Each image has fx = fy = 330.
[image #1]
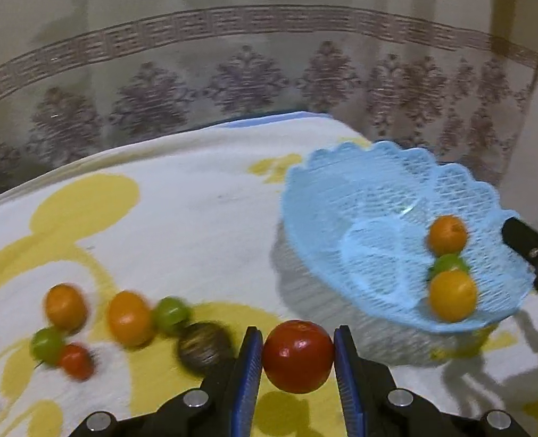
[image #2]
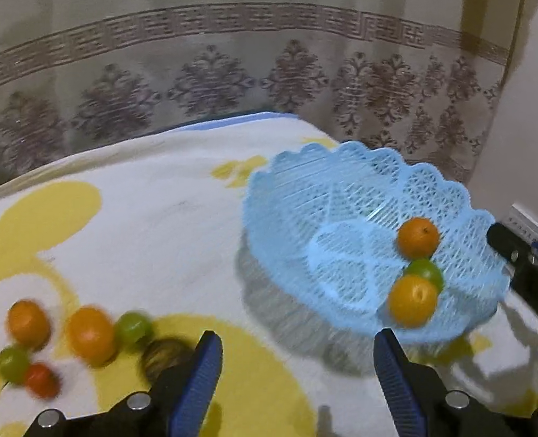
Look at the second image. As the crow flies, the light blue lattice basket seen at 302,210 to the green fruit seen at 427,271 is 12.3cm.
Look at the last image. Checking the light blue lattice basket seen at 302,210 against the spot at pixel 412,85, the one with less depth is the light blue lattice basket seen at 302,210.
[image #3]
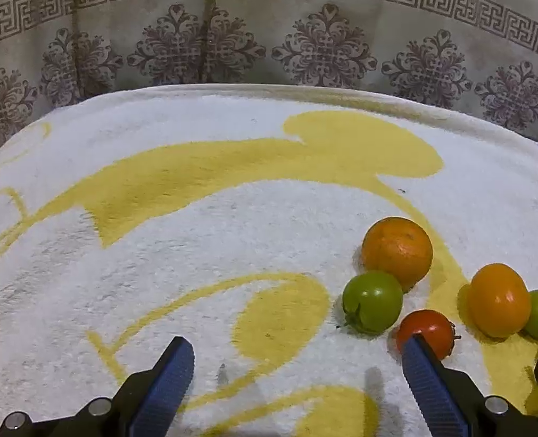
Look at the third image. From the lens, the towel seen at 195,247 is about 18.2cm away.
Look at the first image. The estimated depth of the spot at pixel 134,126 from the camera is 48.0cm.
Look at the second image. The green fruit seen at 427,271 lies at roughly 22.2cm from the camera.
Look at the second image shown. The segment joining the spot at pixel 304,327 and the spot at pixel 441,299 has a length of 11.2cm.
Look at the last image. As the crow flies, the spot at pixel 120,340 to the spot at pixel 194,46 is 39.5cm.
